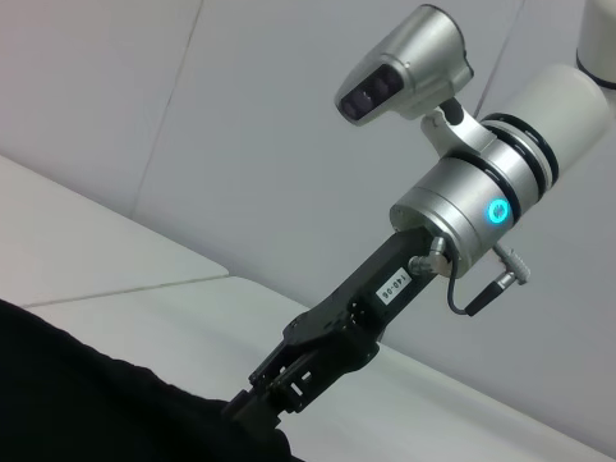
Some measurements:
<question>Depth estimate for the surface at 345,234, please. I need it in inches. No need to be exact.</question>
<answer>34 in</answer>
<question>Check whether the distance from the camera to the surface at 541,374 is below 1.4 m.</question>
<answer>yep</answer>
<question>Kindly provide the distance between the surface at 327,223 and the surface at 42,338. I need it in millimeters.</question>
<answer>411 mm</answer>
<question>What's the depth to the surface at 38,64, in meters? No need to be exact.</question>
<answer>0.99 m</answer>
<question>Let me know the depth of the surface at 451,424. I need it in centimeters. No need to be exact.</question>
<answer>70 cm</answer>
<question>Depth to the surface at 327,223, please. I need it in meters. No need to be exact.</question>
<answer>0.88 m</answer>
